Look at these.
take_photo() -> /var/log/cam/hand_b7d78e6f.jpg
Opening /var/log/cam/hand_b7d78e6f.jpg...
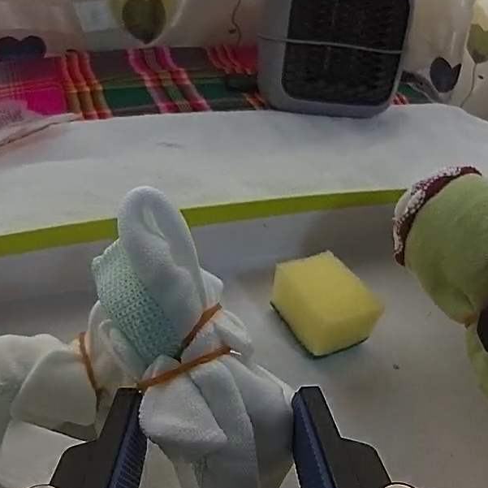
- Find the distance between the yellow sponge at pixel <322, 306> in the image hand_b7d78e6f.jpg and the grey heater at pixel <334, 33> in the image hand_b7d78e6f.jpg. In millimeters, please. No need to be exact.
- Around 243 mm.
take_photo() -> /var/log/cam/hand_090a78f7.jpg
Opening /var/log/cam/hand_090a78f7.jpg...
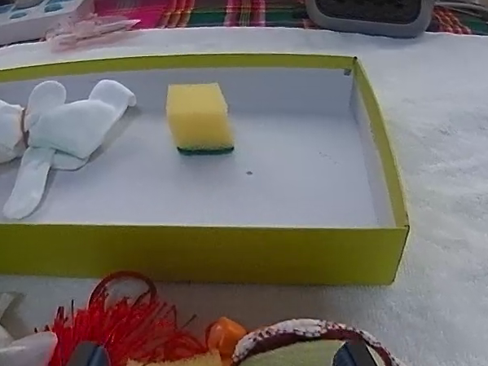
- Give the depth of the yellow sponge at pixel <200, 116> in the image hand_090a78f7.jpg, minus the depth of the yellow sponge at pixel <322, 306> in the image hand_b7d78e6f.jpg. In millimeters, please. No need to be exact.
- 66 mm.
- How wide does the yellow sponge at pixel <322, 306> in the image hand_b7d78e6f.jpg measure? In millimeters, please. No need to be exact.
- Around 44 mm.
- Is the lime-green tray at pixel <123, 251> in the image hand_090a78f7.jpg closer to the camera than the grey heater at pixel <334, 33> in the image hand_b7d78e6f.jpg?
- Yes.
